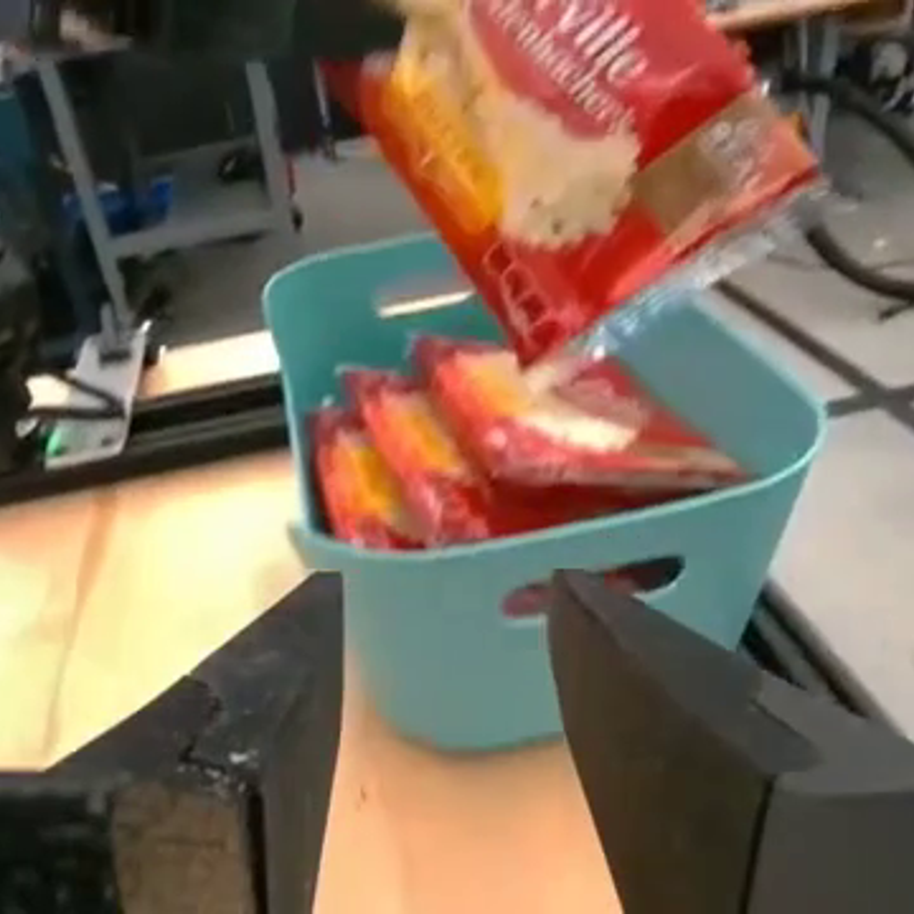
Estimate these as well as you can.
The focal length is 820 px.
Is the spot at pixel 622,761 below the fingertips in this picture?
yes

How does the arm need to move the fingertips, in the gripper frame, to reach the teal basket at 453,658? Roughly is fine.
2 centimetres right, 10 centimetres down, 13 centimetres forward

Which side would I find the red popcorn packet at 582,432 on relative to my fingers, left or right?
right

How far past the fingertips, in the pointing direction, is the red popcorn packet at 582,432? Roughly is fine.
around 21 centimetres

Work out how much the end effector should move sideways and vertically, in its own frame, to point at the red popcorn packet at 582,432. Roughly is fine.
7 centimetres right, 5 centimetres down

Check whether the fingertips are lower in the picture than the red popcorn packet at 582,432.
yes

